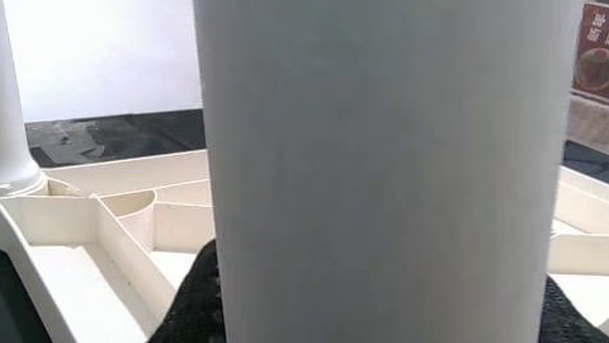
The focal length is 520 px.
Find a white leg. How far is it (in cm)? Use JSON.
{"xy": [387, 75], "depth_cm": 4.5}
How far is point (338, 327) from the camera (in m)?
0.050
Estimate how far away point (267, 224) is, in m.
0.051
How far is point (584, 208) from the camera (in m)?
0.414
